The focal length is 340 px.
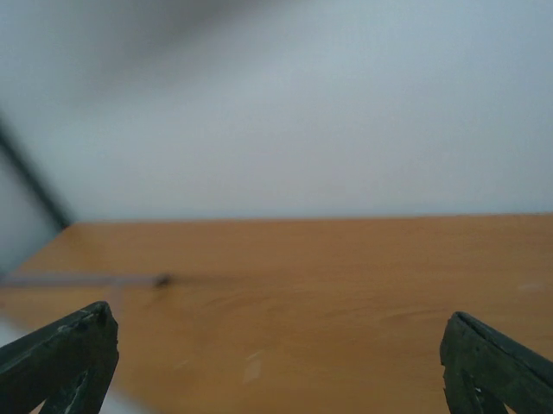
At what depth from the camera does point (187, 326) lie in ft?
1.460

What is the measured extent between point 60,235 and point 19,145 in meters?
0.218

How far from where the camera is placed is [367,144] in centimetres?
46.9

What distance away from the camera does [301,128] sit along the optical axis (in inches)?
19.25

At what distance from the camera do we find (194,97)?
1.695 feet

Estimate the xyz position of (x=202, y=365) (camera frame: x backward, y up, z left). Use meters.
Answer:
(-0.388, -0.185, 0.085)

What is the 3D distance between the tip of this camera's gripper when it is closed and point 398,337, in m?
0.305

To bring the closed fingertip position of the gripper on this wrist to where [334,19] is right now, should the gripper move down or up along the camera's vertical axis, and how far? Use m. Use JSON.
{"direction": "up", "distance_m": 0.249}

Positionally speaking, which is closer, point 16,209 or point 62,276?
point 62,276

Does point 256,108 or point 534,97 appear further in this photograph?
point 256,108

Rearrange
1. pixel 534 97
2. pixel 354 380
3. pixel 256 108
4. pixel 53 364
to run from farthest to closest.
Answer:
pixel 256 108, pixel 534 97, pixel 354 380, pixel 53 364

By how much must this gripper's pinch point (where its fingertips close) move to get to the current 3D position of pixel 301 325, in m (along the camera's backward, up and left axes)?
(-0.302, -0.109, -0.028)

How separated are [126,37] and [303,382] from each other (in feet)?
1.700

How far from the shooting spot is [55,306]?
559 mm

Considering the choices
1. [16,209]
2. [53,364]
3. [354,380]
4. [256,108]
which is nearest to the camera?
[53,364]

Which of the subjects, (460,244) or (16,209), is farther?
(16,209)

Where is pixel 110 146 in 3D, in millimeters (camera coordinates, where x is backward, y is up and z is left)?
(-645, 114, 318)

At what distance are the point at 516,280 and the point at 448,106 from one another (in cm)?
21.4

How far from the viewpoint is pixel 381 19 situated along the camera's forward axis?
0.376 m

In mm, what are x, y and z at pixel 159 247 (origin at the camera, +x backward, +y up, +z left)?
(-625, -79, 216)

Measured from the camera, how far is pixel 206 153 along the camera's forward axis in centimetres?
57.6

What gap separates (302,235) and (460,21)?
0.342 metres

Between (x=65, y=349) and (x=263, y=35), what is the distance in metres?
0.433

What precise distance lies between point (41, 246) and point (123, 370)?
0.574m

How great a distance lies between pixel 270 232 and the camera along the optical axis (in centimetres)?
57.1

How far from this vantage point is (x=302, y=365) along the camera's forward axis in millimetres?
355

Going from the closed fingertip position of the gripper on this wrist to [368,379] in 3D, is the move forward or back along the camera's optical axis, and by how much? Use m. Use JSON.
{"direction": "forward", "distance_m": 0.228}
